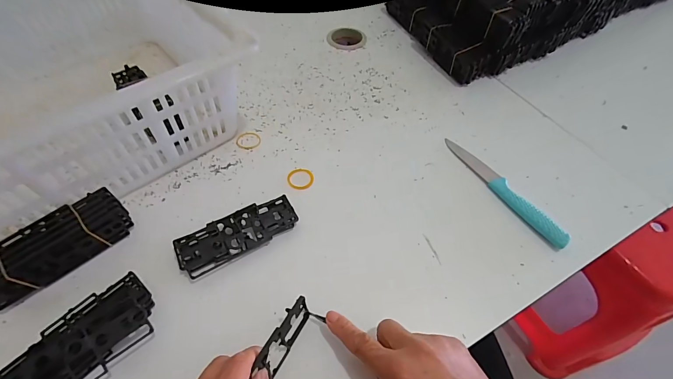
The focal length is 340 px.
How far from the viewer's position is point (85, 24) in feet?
1.75

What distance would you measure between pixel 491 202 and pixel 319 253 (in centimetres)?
20.9

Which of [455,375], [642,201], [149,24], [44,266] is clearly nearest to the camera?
[455,375]

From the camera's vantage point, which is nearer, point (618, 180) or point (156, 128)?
point (156, 128)

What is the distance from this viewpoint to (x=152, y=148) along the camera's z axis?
371 mm

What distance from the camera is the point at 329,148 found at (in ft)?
1.47

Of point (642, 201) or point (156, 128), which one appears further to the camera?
point (642, 201)

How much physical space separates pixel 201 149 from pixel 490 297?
1.221ft

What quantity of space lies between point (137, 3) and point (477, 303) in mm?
661

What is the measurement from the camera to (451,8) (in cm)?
54.1

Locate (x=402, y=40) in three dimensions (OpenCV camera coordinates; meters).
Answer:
(0.118, -0.269, 0.603)

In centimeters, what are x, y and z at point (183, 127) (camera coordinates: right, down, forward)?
(-17.3, -7.0, 38.0)

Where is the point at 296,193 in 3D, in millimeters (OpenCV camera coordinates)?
(-48, 4, 401)

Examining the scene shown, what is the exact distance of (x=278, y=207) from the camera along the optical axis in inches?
14.80

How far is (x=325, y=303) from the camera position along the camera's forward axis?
326mm

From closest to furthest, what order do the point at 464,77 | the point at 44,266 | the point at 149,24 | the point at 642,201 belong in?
the point at 44,266
the point at 642,201
the point at 464,77
the point at 149,24

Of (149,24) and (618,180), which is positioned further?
(149,24)

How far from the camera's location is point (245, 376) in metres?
0.24

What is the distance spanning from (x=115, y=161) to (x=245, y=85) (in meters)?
0.23

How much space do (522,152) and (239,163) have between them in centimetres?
37.3

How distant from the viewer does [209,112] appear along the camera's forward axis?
15.28 inches

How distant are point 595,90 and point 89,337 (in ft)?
2.35

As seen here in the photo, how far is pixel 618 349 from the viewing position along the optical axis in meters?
0.83
